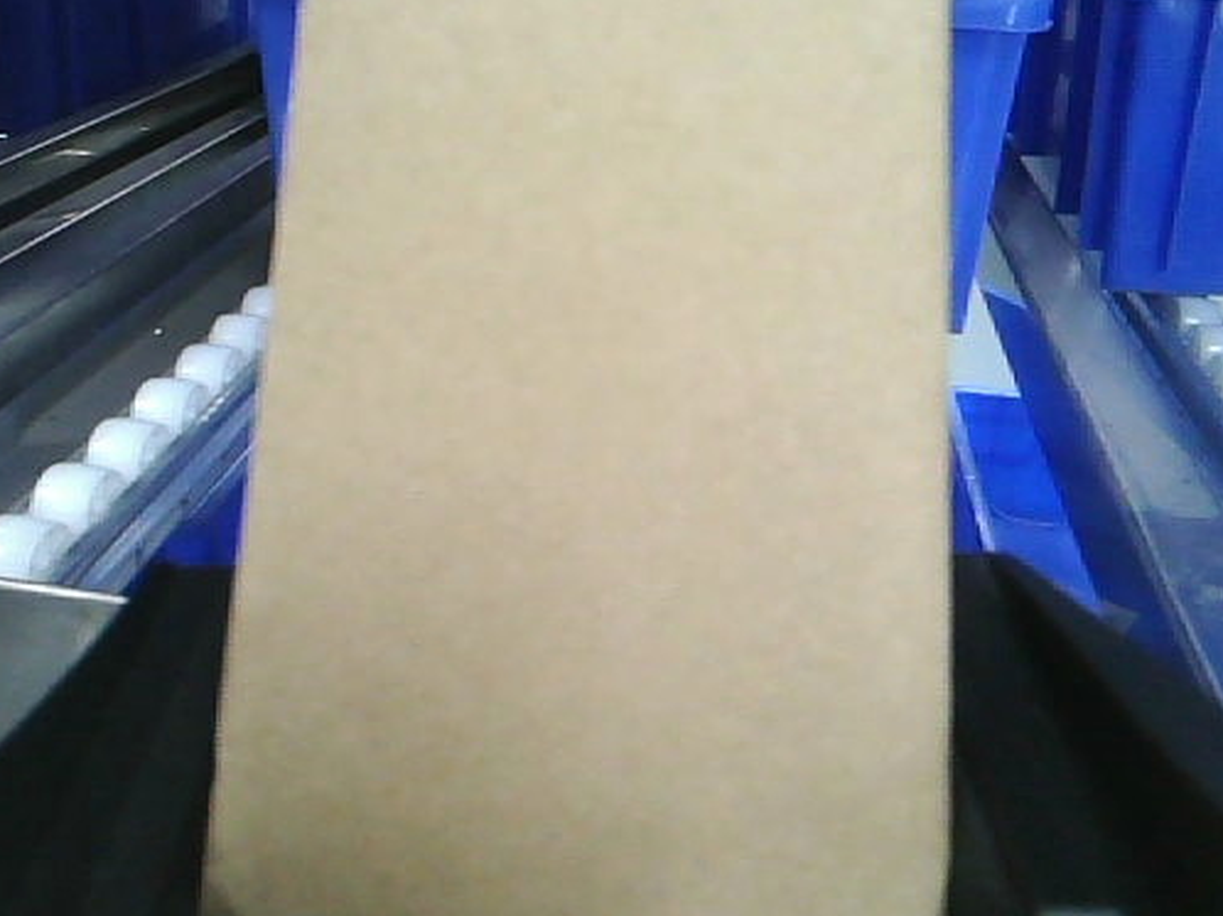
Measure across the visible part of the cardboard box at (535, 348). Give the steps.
Physical span: about 4.7 cm
Endpoints: (268, 348), (944, 348)
Span in the image = 944 - 268 = 676 px
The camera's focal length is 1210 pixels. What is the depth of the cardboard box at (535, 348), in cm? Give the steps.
Distance from the camera = focal length * physical span / span in the image = 1210 * 4.7 / 676 = 8.4 cm
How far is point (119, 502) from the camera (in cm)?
47.1
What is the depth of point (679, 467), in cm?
8.1
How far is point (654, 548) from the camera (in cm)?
8.2
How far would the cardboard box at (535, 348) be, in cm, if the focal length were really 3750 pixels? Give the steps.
Distance from the camera = focal length * physical span / span in the image = 3750 * 4.7 / 676 = 26.1 cm
